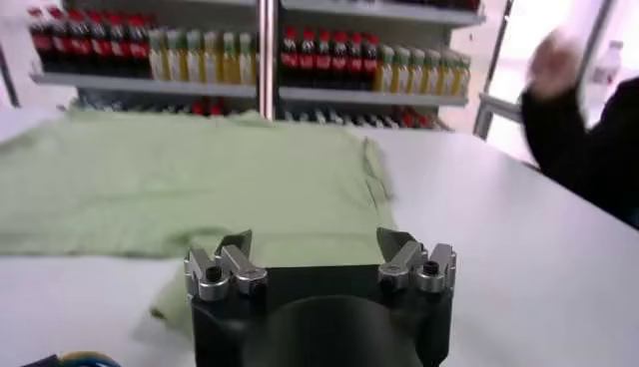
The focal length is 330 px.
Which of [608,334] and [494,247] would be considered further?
[494,247]

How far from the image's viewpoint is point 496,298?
33.1 cm

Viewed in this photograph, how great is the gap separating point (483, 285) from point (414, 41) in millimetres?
1307

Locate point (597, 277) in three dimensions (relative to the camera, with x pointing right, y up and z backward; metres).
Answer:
(0.313, -0.103, -0.375)

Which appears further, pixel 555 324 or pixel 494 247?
pixel 494 247

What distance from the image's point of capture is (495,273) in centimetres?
36.5

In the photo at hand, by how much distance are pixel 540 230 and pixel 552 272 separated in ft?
0.305

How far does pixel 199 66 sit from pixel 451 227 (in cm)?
98.0

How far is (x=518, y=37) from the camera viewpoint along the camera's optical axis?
2.087 m

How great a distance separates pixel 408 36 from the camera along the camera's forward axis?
4.579 feet

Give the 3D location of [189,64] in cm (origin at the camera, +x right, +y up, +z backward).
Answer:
(-43.9, 40.3, -107.8)

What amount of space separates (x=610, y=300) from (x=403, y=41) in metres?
1.277

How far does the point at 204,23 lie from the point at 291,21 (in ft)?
1.063

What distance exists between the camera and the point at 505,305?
324 mm

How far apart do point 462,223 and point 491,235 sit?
3.8cm

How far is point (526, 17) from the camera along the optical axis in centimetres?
204.1

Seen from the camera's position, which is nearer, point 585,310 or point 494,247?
point 585,310

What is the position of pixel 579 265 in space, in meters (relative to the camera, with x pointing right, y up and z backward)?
(0.305, -0.093, -0.391)

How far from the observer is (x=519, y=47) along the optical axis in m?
2.115

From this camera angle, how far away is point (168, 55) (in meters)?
1.064

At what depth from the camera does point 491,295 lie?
1.097 feet
